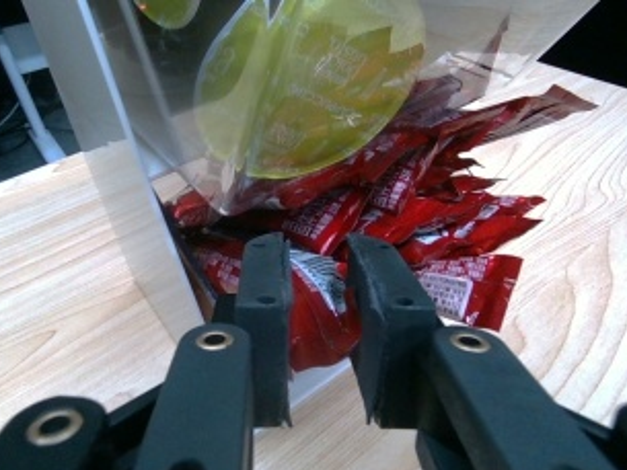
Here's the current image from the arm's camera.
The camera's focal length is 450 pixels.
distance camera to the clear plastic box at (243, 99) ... 90 millimetres
